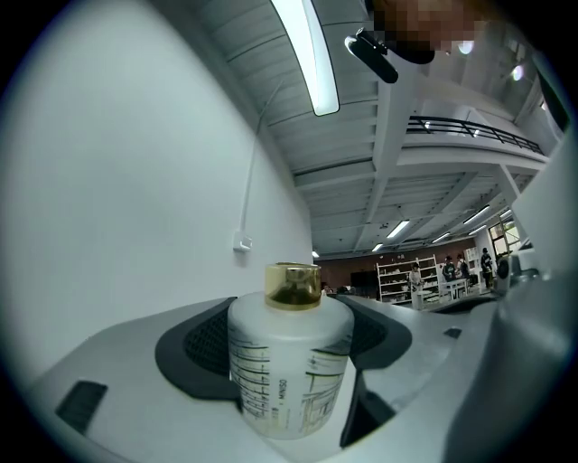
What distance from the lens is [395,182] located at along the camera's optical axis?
1.877m

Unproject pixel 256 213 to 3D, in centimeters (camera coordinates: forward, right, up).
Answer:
(81.5, -19.8, 11.2)

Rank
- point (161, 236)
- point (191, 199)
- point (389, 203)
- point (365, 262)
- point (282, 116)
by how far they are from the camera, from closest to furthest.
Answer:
point (161, 236) < point (191, 199) < point (282, 116) < point (389, 203) < point (365, 262)

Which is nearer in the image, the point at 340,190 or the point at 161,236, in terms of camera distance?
the point at 161,236

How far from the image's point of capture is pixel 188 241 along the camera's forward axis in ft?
1.268

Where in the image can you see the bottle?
(286,362)

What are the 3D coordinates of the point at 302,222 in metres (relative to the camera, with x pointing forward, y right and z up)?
(2.033, 0.219, 0.154)

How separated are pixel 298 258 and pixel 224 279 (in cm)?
111.1

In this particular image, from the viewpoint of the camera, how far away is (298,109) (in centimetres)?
101.0

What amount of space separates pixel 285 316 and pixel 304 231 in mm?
2009

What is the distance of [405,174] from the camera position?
4.565ft

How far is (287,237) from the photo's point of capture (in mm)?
1294

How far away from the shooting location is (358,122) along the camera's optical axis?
42.26 inches

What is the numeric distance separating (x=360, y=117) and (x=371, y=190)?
139.4cm

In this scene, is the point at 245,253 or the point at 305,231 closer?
the point at 245,253

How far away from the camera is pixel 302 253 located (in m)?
1.783

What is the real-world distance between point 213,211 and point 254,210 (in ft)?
1.015

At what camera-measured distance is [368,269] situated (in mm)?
4670
